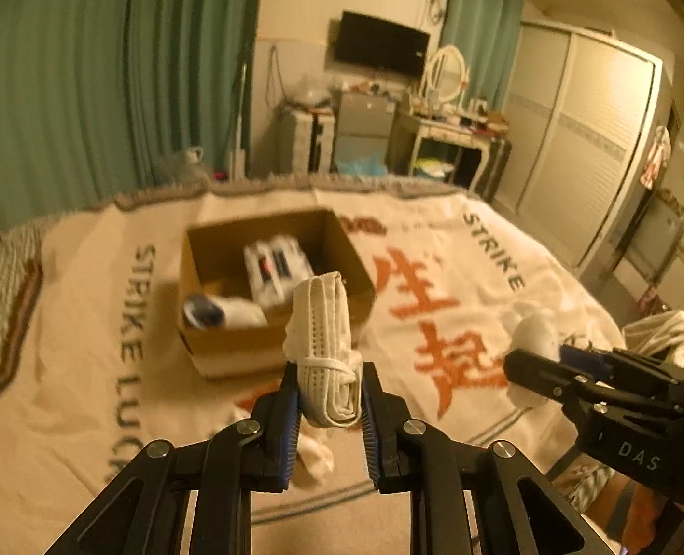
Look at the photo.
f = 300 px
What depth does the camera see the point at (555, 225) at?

The depth is 199.2 centimetres.

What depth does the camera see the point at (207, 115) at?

The depth is 173.5 centimetres.

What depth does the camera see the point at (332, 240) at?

The depth is 42.9 centimetres.

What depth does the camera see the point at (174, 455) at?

The depth is 6.1 centimetres.

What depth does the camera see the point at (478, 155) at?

The depth is 215.9 centimetres.

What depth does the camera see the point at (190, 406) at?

The depth is 29.5 centimetres.

